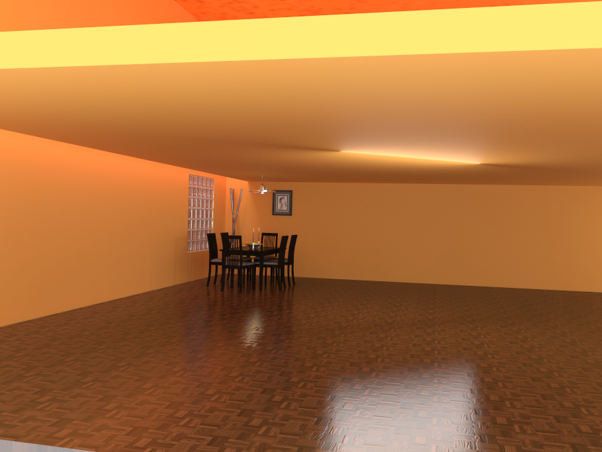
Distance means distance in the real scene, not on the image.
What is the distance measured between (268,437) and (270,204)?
8025mm

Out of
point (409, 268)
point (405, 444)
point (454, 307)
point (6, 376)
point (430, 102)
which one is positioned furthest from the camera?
point (409, 268)

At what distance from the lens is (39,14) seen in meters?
5.77

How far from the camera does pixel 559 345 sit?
5.18 metres

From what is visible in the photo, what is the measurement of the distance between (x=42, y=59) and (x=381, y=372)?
9.39ft

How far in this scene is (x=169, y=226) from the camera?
28.4 ft

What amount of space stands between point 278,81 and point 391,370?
2.31m

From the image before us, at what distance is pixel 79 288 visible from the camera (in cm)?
652

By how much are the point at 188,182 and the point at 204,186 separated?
703mm

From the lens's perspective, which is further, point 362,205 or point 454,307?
point 362,205

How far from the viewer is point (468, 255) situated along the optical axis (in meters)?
9.93

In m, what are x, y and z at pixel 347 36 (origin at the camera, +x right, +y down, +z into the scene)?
(0.19, -0.75, 2.34)

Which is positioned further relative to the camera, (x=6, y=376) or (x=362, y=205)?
(x=362, y=205)

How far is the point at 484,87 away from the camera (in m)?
2.79

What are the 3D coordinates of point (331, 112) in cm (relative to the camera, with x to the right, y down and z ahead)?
(18, -69, 356)

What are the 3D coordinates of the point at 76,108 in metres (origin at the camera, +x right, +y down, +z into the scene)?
(-1.41, -0.73, 3.70)

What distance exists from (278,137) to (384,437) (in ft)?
8.72

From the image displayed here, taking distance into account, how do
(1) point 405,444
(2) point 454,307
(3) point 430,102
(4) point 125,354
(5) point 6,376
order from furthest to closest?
(2) point 454,307, (4) point 125,354, (5) point 6,376, (3) point 430,102, (1) point 405,444

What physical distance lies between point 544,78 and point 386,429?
6.07 ft

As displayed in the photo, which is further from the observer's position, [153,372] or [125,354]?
[125,354]

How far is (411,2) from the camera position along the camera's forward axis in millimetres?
8449

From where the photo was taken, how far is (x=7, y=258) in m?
5.42

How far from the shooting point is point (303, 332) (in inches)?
215
